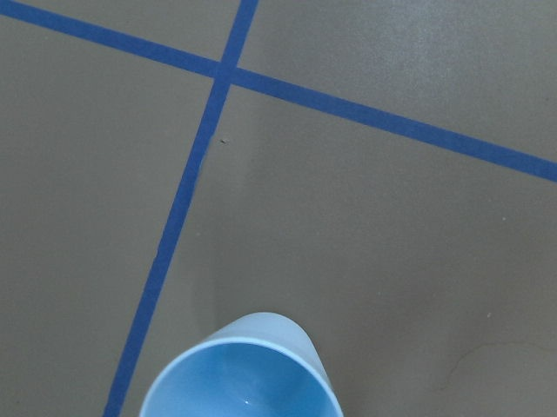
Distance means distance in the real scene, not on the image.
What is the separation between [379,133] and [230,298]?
126 mm

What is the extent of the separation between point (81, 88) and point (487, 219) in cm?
24.5

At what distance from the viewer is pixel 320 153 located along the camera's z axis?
0.227 meters

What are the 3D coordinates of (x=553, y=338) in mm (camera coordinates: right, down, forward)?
(149, 71, 216)

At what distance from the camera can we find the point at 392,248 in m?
0.223

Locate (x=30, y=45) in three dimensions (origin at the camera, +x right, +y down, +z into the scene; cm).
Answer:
(-15.0, -9.8, 24.1)

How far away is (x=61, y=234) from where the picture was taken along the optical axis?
0.782ft

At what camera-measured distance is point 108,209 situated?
23.6 centimetres

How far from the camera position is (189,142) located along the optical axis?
0.763ft

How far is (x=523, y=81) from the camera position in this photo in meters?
0.218

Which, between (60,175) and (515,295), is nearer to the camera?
(515,295)

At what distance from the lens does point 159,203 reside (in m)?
0.234

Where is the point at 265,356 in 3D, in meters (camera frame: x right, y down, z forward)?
(-0.008, 0.084, 0.226)

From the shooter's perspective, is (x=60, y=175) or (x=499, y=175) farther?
(x=60, y=175)

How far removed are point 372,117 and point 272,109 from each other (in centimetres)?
5.6

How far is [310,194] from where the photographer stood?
227mm

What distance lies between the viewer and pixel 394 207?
0.223 metres

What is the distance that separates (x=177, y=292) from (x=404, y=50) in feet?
0.615

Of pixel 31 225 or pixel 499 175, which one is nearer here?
pixel 499 175

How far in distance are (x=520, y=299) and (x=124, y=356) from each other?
0.738 feet
